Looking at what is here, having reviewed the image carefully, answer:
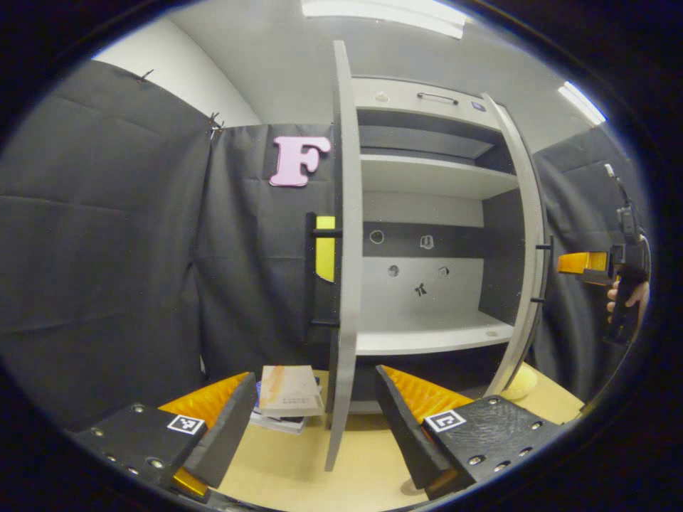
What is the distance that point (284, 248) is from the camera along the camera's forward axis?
976 mm

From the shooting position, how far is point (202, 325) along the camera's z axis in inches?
33.81

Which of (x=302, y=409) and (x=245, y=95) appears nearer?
(x=302, y=409)

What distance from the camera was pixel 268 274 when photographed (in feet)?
3.12

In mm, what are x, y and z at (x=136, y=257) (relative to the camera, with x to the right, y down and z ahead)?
(-712, 0, 561)

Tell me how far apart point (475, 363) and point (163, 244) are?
1269 millimetres

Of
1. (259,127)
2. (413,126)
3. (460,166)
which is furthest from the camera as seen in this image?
(259,127)

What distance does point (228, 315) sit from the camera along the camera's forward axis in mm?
906

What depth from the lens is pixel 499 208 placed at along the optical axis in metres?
0.61

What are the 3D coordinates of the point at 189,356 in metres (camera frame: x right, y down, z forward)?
(-0.645, 0.507, 0.738)

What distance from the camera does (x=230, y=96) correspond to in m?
1.42

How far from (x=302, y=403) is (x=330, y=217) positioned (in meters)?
0.84

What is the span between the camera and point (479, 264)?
72.3 centimetres

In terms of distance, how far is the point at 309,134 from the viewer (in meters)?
1.06

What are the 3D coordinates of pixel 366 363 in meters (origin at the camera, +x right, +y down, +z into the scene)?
(0.096, 0.406, 0.683)

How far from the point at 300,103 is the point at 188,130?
173.7 cm

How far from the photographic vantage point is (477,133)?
0.51 metres

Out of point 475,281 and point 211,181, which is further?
point 211,181

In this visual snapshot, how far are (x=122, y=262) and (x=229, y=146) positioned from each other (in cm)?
85.2

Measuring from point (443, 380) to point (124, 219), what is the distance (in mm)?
1207

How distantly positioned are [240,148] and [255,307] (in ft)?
3.01

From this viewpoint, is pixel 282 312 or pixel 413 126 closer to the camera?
pixel 413 126

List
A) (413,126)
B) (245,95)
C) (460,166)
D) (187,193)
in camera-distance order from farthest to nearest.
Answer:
(245,95) → (187,193) → (413,126) → (460,166)
